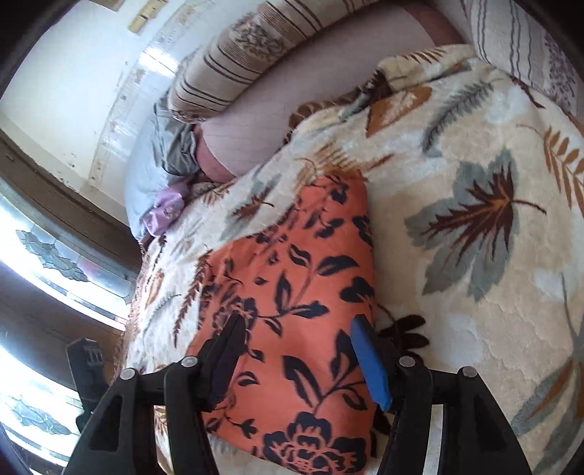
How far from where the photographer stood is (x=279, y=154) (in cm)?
47.5

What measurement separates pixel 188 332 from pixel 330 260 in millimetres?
325

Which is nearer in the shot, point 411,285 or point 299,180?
point 411,285

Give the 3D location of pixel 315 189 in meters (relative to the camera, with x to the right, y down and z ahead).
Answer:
(0.025, -0.052, 0.242)

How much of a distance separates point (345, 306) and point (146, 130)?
92.2cm

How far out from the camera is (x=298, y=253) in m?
0.208

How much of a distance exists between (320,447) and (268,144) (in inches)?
22.32

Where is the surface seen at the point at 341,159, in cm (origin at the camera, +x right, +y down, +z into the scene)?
(7.6, -12.2, 32.8)

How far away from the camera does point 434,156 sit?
218mm

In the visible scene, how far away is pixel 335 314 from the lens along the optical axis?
0.154 metres

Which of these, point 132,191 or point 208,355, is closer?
point 208,355

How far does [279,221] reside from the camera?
0.272m

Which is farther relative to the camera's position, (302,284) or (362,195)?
(362,195)

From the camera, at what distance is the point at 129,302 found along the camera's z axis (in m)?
1.001

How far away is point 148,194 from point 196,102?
45.1 centimetres

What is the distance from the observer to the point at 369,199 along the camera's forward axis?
0.833 feet

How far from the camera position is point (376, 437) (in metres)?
0.107
